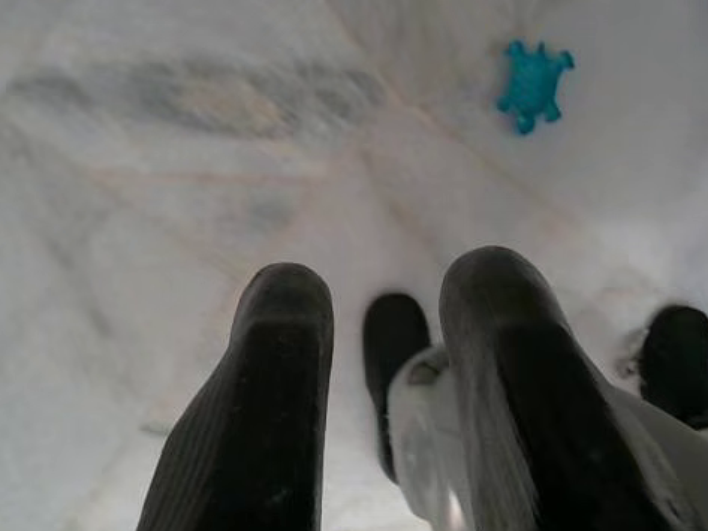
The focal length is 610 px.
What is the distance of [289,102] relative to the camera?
61.3 centimetres

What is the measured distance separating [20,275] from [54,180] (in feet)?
0.346

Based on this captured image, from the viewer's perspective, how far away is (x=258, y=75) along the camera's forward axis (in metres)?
0.611

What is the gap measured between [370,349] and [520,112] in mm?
279

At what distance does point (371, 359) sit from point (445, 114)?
0.259m

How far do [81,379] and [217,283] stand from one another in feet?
0.571

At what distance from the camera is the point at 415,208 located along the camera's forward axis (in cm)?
61.8

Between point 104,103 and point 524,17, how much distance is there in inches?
17.17

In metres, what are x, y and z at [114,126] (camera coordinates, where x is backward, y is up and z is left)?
(-0.612, 0.142, 0.244)

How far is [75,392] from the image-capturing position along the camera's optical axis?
622 mm

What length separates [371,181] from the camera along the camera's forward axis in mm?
617

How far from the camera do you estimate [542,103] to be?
0.602 meters

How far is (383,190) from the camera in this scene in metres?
0.617

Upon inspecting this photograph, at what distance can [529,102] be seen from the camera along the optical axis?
0.601m

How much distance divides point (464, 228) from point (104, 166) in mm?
374

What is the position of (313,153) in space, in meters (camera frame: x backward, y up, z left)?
(-0.615, 0.113, 0.041)

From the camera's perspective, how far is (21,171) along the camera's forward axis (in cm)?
61.4

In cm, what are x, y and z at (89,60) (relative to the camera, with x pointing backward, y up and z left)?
(-60.9, 20.9, 27.0)
